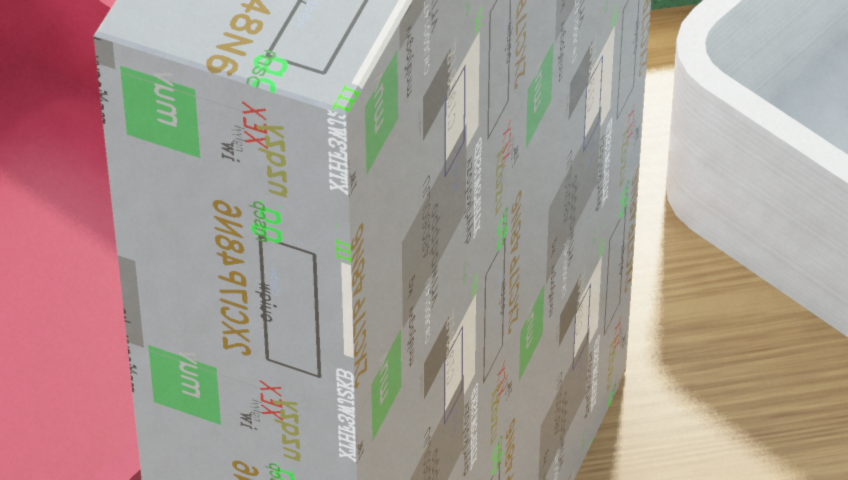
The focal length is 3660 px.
(1) How far is the spot at pixel (213, 470) located from the spot at pixel (431, 391)? Measure in inches.
Solution: Around 2.1 inches.
(2) How far is the spot at pixel (834, 322) from where the picture was taken? Measure in inches.
Solution: It's about 41.4 inches away.
(3) Find the distance between the spot at pixel (646, 176) and the spot at pixel (367, 400). Measure in inches.
Solution: The distance is about 12.9 inches.
(4) Depth of the spot at pixel (623, 323) from the viewer? Measure in inches.
Solution: Depth: 40.0 inches.
(5) Quick one: depth of the spot at pixel (367, 400)? Measure in inches.
Solution: Roughly 30.5 inches from the viewpoint.
(6) Am I right that the spot at pixel (431, 391) is closer to the camera than the spot at pixel (742, 36), or not?
Solution: Yep
(7) Give me the range from the camera to the spot at pixel (646, 176). Measure in inches.
Solution: Looks like 42.9 inches.
(8) How far is the spot at pixel (213, 470) from me, looking through this camera? Measure in inches.
Solution: The depth is 31.8 inches.
